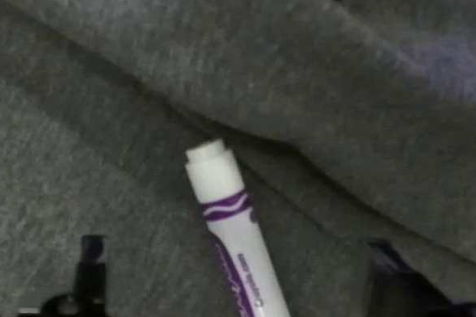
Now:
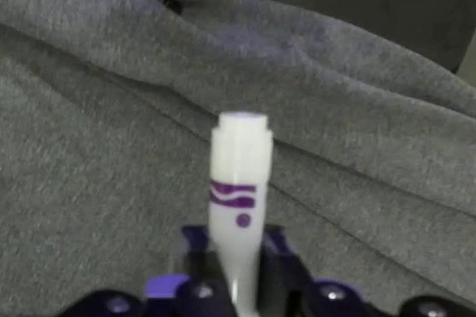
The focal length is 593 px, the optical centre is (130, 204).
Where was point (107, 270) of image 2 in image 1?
out of view
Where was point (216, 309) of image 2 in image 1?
on the gripper
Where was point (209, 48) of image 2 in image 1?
[394, 79]
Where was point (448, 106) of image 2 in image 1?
out of view
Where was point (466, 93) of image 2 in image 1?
out of view
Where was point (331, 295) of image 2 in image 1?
on the gripper
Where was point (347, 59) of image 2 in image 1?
out of view
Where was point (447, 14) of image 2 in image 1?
out of view
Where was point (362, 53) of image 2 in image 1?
out of view
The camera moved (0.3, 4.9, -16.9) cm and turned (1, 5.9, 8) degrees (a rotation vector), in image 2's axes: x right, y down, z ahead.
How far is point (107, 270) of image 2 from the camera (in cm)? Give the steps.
Match in image 1: out of view, so can't triangulate
Depth: about 37.5 cm
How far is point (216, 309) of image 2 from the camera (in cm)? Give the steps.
Match in image 1: it moves with the camera, so can't triangulate
Depth: about 12.0 cm
